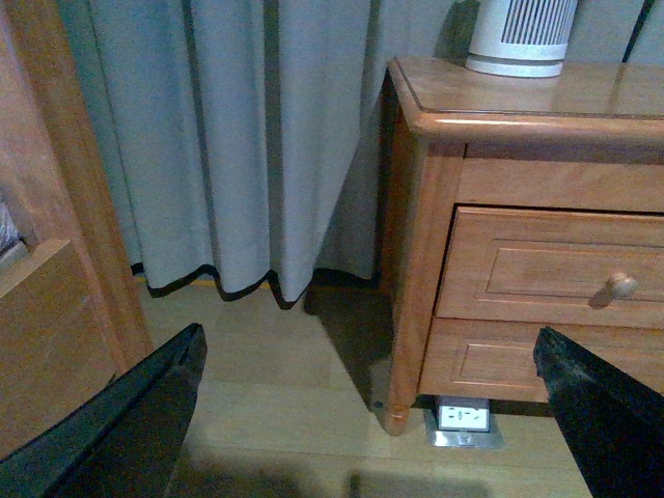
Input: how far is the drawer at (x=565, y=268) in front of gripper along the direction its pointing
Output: ~306 mm
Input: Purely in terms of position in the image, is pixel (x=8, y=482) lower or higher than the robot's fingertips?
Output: lower
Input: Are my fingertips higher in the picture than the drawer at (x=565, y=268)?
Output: no
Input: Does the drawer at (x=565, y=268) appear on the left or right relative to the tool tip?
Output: right
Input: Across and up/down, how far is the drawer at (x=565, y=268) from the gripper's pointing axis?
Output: right by 249 mm and down by 169 mm
